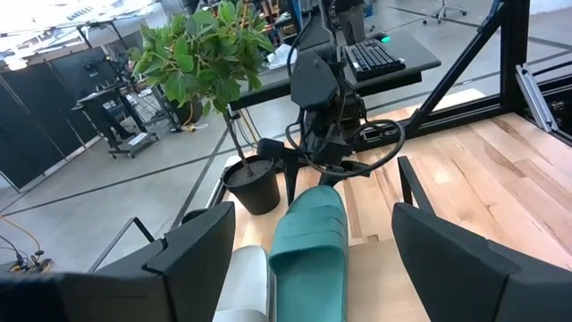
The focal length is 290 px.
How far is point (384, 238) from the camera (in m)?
0.483
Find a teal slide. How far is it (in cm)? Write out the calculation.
Location: (308, 255)
Opposite edges: (271, 254), (347, 254)
Size in the image = 347 − 271 = 76 px
Physical size ≈ 9.9 cm
Depth = focal length × physical size ÷ size in the image = 290 × 9.9 ÷ 76 = 37.8 cm
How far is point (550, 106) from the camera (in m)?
0.607
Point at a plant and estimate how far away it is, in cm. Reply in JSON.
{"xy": [199, 56], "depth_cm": 46.4}
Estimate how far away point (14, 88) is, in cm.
400.6
